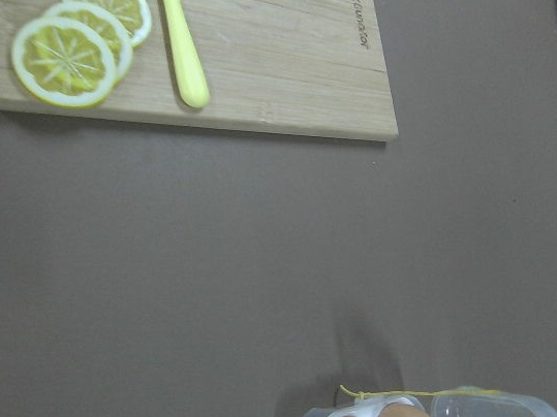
nearer of point 84,390 and point 248,49: Point 84,390.
nearer of point 54,291 and point 445,173: Point 54,291.
3D distance between point 186,373 and point 79,39: 22.8 cm.
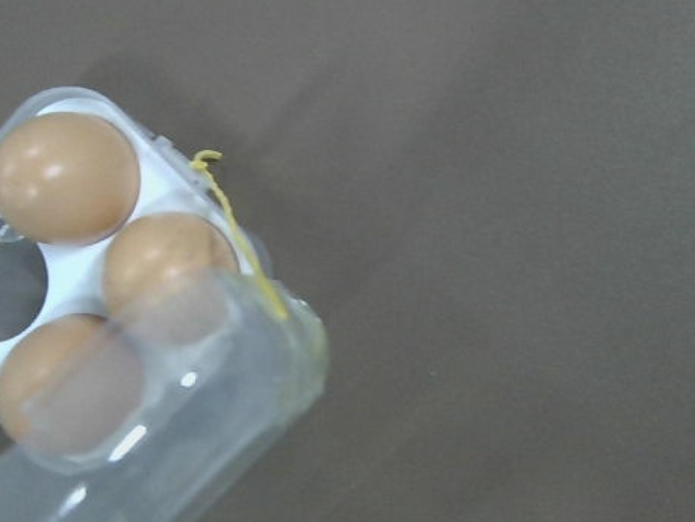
nearer of point 339,194 and point 81,445: Point 81,445.
nearer of point 383,506 and point 31,214: Point 31,214.
3D distance between point 394,201 and point 336,34: 6.3 cm.
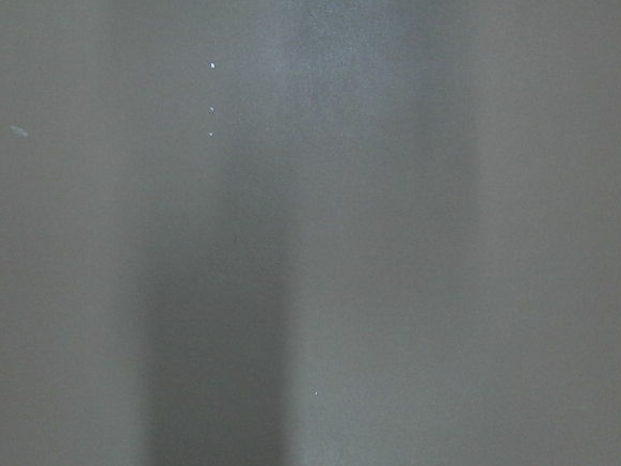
3D distance between point 192,347 and point 618,170: 30.4 cm.
